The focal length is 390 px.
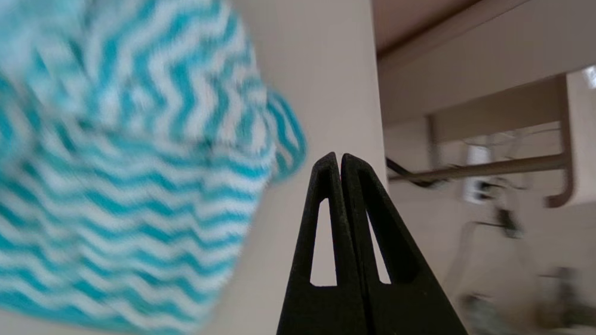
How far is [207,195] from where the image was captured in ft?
0.787

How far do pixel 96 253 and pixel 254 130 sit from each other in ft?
0.405

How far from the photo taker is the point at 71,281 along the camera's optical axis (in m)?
0.247

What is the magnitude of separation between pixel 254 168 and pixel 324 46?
0.147 meters

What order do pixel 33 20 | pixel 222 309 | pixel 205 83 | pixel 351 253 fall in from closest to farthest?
pixel 351 253 → pixel 33 20 → pixel 205 83 → pixel 222 309

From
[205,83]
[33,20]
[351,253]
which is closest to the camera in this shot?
[351,253]

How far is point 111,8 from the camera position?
0.691 ft

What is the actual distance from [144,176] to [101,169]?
2.4 centimetres

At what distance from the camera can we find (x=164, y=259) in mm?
254

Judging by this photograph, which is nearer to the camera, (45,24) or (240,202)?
(45,24)

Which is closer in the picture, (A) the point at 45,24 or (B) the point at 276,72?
(A) the point at 45,24

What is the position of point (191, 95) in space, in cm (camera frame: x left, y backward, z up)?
(6.0, -22.6, 4.1)

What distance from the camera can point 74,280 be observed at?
0.247 metres

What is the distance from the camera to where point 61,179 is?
23.1 cm

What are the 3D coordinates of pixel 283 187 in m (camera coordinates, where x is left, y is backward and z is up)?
(0.011, -0.309, -0.016)

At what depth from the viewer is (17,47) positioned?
0.629ft

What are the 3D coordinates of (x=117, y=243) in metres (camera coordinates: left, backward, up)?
(0.112, -0.244, -0.047)

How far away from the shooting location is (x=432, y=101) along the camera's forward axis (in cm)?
67.9

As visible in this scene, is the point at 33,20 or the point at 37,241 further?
the point at 37,241

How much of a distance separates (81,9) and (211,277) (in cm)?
16.9

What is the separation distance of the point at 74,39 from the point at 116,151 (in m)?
0.064

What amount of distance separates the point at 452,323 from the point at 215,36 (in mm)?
220

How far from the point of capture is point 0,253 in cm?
23.4
